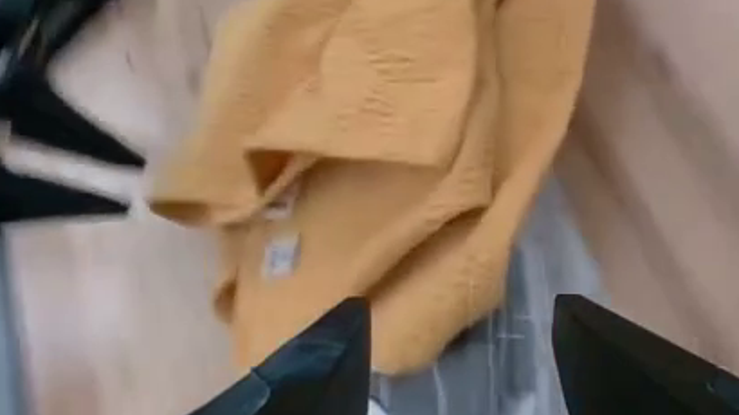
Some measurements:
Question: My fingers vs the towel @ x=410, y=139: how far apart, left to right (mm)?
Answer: left by 10 millimetres

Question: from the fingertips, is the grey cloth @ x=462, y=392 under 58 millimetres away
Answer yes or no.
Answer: no

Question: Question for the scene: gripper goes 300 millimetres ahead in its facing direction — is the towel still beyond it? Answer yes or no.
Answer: no

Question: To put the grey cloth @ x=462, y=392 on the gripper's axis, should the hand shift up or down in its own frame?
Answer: down

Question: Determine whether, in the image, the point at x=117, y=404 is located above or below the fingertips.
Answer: below

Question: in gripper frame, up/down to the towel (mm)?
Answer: up by 4 millimetres

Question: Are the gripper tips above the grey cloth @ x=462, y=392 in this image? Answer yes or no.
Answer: yes

